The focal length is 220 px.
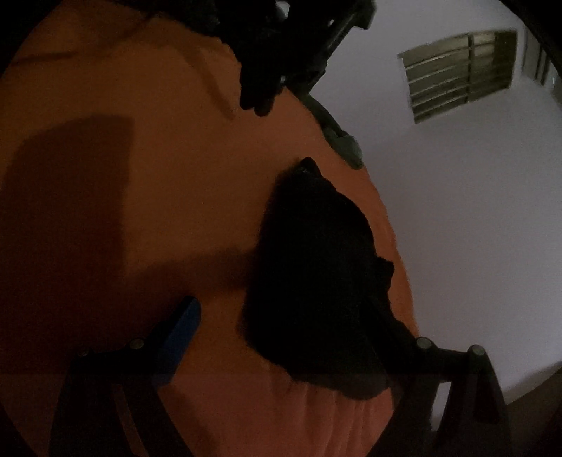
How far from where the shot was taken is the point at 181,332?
3.50 inches

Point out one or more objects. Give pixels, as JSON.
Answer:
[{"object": "louvred window", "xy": [460, 74]}]

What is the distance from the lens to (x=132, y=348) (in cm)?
6.2
